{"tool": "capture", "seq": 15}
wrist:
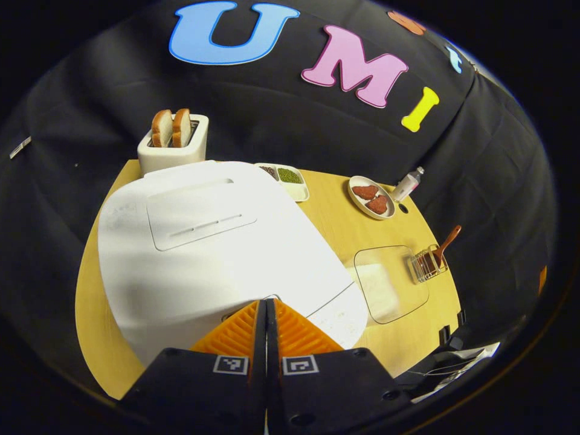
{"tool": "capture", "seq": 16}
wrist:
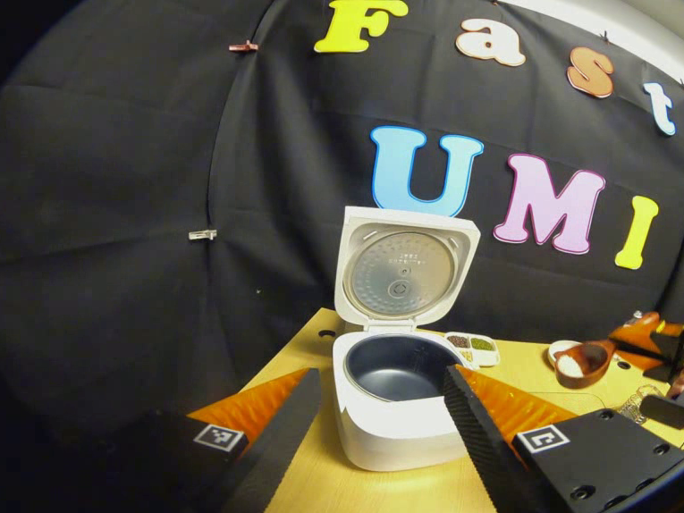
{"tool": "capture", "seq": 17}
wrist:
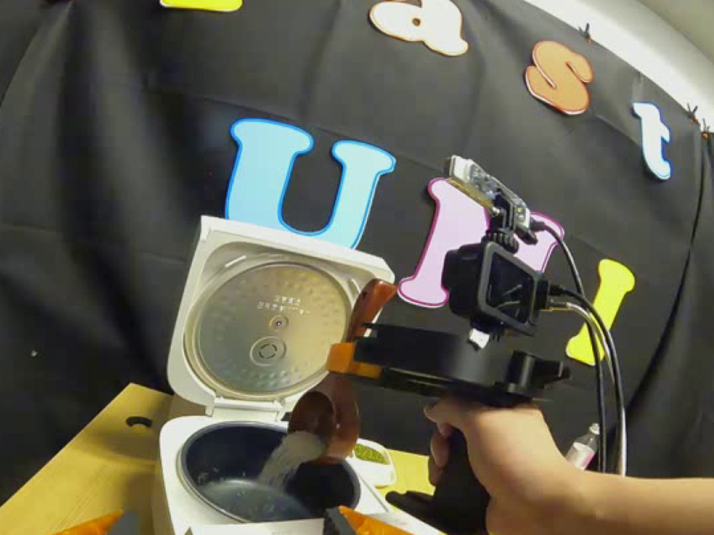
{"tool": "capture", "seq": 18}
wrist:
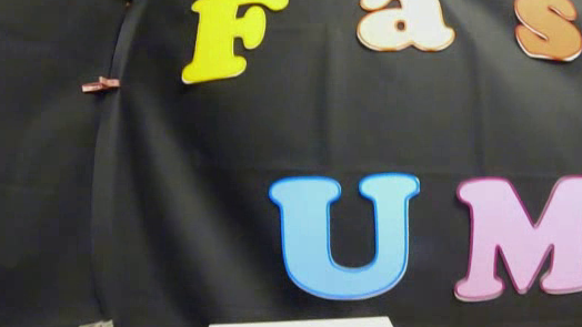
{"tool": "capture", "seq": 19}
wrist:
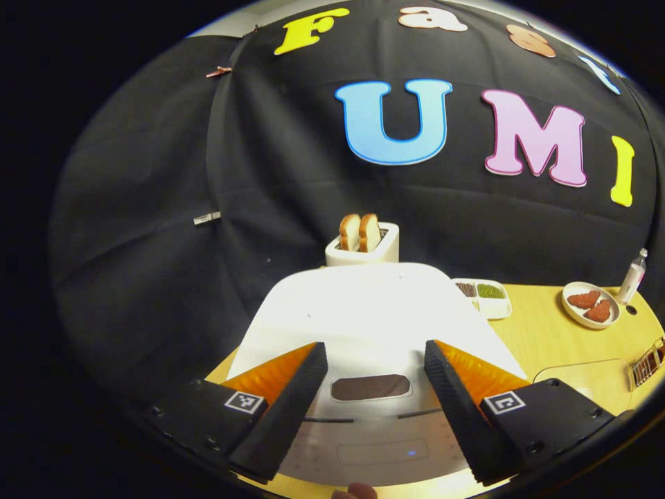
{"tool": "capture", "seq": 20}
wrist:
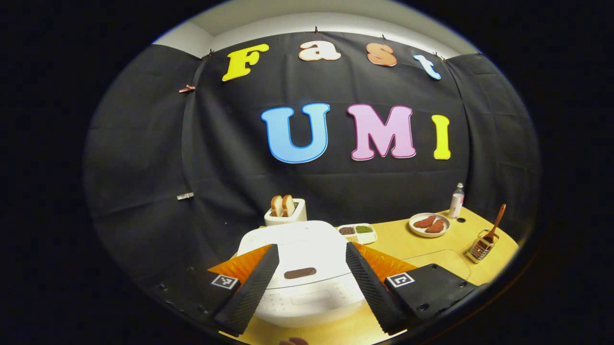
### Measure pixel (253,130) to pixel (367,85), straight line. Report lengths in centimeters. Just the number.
61.4

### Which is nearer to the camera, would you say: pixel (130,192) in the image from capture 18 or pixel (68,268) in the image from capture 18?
pixel (68,268) in the image from capture 18

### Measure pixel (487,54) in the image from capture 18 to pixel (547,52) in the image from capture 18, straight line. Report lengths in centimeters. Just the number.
16.7

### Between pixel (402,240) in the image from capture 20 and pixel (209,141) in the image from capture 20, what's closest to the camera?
pixel (402,240) in the image from capture 20

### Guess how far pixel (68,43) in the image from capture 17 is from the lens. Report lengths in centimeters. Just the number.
63.4

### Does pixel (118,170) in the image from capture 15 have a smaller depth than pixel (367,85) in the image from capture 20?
Yep.

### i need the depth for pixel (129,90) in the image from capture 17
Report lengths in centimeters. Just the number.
69.5

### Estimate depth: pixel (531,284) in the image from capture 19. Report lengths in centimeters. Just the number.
45.6

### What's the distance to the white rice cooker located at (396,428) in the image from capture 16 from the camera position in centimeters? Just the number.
28.3

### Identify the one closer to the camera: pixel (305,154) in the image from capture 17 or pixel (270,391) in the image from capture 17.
pixel (270,391) in the image from capture 17

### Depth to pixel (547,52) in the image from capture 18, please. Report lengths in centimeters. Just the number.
65.6

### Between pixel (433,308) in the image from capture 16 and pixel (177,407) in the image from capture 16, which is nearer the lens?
pixel (433,308) in the image from capture 16

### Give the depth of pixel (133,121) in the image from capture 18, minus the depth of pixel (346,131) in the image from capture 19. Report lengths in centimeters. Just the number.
35.6

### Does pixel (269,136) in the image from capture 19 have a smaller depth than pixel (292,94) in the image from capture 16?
Yep.

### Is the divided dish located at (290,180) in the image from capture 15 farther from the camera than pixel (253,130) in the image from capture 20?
Nope.

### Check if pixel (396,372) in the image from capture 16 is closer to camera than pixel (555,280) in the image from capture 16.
Yep.

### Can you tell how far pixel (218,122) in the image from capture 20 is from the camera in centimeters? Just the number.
66.3

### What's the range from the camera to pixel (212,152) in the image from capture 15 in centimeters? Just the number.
56.3

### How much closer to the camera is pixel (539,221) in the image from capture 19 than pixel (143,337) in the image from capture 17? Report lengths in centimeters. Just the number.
36.7

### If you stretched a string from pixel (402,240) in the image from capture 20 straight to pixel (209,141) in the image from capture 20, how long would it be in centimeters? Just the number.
103.1

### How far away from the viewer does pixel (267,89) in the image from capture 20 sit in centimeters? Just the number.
62.1

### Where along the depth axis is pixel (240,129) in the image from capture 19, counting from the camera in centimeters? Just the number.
62.7

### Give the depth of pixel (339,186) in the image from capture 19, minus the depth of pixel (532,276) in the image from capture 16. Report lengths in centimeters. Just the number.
-13.0

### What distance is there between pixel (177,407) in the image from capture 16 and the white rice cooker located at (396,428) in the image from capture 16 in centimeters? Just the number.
93.0

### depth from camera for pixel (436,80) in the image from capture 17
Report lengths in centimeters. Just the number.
83.9

